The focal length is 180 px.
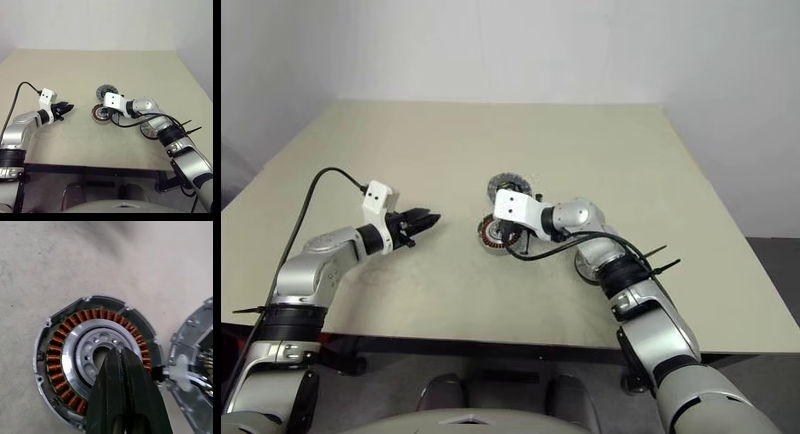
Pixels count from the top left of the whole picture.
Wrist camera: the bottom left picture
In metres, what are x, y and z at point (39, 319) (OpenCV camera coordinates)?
(-0.048, -0.006, 0.127)

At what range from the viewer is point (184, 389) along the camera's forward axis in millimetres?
108

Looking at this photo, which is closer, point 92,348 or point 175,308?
point 92,348

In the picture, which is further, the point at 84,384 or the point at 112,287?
the point at 112,287

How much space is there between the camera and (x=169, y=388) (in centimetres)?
11.5

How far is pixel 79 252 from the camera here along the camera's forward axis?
16.8 cm

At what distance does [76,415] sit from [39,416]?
0.085 ft

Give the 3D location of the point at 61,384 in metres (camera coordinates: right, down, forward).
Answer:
(-0.025, 0.032, 0.099)

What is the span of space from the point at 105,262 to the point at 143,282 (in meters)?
0.045

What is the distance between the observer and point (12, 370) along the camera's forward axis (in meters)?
0.107

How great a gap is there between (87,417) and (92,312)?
2.97 inches

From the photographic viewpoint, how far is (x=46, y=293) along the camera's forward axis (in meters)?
0.137

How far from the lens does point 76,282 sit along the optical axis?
15.4cm

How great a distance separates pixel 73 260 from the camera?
0.161 meters

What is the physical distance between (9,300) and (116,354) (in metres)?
0.087

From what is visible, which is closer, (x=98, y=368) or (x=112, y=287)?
(x=98, y=368)

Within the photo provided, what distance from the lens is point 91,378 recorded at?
0.108 meters
